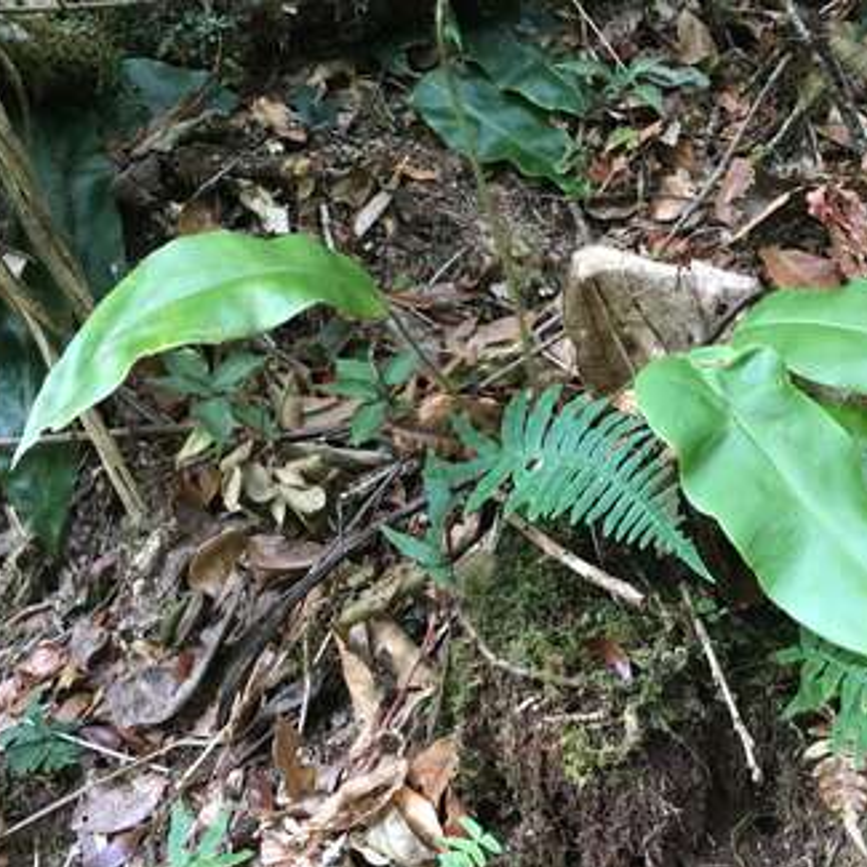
What's the straight distance from the fern plant at (580, 470) over to the small stick at (724, 686) in centimetres? Roughly is fine.
Answer:
I'd say 12 centimeters.
does the spot at (574, 153) sit closer to the lens than the small stick at (724, 686) does
Return a boolean.
Answer:
False
The fern plant at (580, 470) or the spot at (180, 633): which one is nearer the camera?
Answer:
That would be the fern plant at (580, 470).
How much distance separates the camera from the spot at (265, 206) in centimetres? Roughly is fine.
Answer:
Estimated at 106 centimeters.
Camera-to-spot at (801, 596) range in centimetres? Roughly is fine.
Answer:
Close to 71 centimeters.
Can you measure the spot at (574, 153) to the spot at (180, 633) in centimetres? Roughly is fine.
Answer:
They're about 37 centimeters apart.
